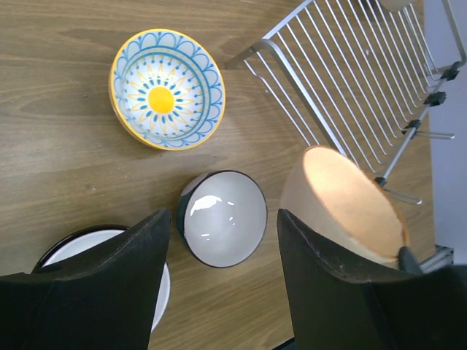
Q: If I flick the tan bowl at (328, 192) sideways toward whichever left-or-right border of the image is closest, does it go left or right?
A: right
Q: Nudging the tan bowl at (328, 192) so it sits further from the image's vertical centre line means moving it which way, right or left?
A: right
